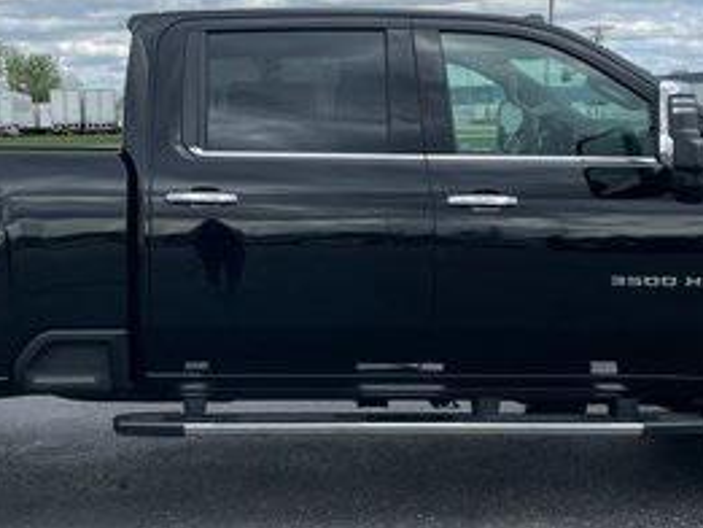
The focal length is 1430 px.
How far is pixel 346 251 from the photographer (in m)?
5.19

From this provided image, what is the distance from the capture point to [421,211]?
17.1 feet

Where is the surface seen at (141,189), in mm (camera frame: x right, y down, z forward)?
(-762, -269, 5148)

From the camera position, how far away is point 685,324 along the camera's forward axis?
5391mm

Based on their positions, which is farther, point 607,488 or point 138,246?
point 607,488

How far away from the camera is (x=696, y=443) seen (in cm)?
686

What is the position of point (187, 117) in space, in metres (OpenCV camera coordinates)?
(-0.61, -0.55, 5.31)

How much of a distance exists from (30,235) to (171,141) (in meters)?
0.63

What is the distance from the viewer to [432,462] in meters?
6.49

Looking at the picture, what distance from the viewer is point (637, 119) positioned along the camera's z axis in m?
5.38

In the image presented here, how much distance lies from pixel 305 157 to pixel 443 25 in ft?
2.45

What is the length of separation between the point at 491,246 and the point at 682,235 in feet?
2.32

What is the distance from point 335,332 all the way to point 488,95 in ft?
3.50

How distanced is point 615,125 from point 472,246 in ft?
2.37

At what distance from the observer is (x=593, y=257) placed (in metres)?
5.29

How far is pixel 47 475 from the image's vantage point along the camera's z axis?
6.24 meters

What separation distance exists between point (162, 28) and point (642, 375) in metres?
2.24

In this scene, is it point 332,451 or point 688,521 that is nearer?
point 688,521

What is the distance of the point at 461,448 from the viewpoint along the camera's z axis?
6791 mm

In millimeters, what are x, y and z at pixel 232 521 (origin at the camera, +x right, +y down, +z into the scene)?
(-461, 997, 5562)

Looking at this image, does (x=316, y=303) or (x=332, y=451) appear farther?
(x=332, y=451)
